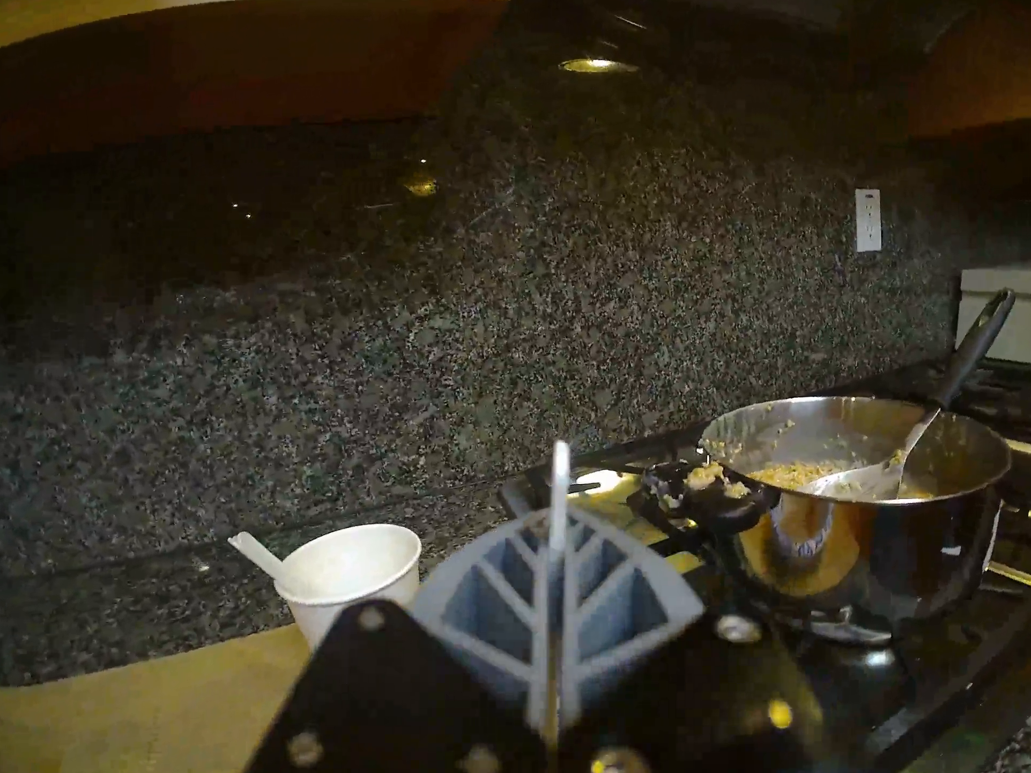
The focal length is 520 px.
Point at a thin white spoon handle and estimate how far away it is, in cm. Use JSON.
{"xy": [244, 542], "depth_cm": 27.6}
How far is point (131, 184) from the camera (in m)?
0.48
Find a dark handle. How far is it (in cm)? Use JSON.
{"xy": [992, 317], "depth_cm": 36.9}
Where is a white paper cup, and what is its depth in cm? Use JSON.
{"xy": [354, 564], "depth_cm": 33.8}
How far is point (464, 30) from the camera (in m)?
0.38
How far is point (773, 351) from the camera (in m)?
0.85
